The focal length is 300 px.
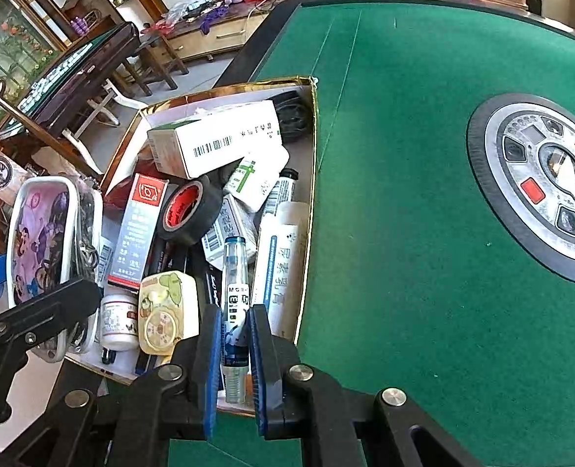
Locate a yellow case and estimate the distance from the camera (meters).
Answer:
(163, 314), 0.192 meters

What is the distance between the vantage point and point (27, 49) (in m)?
1.518

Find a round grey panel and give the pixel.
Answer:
(552, 186)

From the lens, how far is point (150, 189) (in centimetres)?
20.4

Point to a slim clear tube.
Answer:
[236, 288]

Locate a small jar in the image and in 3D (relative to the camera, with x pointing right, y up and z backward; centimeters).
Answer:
(119, 320), at (-12.9, -6.9, -20.3)

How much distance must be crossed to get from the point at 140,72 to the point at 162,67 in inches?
15.25

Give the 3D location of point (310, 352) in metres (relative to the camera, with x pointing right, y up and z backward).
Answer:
(0.018, -0.081, -0.196)

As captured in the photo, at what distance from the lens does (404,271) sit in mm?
206

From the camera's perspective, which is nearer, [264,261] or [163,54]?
[264,261]

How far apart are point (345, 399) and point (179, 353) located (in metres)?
0.049

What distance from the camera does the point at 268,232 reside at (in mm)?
214

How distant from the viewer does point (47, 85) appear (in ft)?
3.430

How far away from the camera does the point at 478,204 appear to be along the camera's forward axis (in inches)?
8.32

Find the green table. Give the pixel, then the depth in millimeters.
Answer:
[419, 259], 207 millimeters

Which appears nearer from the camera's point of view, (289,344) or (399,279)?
(289,344)

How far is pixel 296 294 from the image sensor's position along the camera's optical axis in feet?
0.645

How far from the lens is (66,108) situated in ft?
3.348

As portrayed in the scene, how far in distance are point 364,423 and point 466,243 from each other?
18.3 centimetres

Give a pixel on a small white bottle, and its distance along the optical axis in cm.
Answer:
(259, 175), 22.3 cm

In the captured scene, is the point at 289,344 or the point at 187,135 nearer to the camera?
the point at 289,344

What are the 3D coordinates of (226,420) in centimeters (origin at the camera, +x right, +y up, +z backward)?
(-3.8, -13.4, -18.4)

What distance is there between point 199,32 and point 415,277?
225.3 cm
